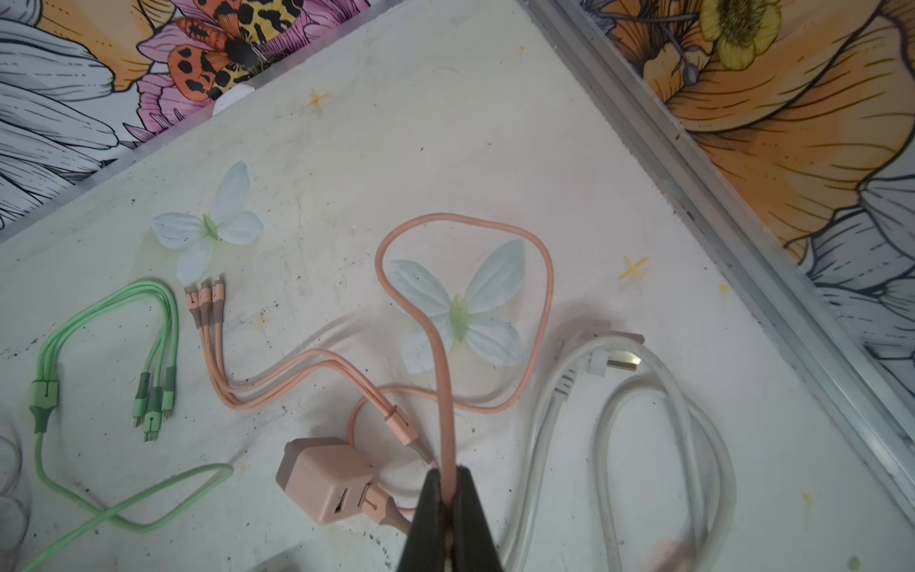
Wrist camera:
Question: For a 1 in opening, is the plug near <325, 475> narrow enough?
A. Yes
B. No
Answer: B

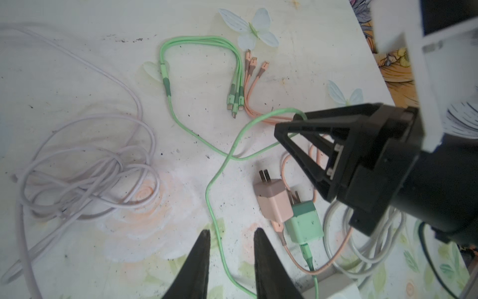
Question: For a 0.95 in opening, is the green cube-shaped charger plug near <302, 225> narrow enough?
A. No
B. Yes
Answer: A

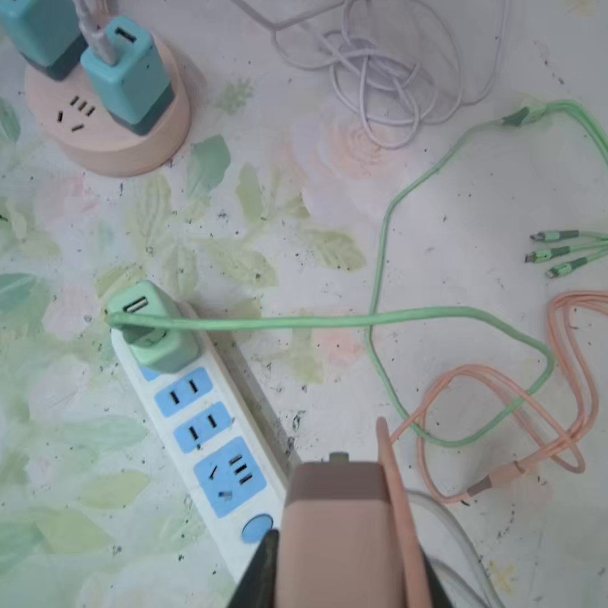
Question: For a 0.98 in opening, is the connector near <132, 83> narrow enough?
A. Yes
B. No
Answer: B

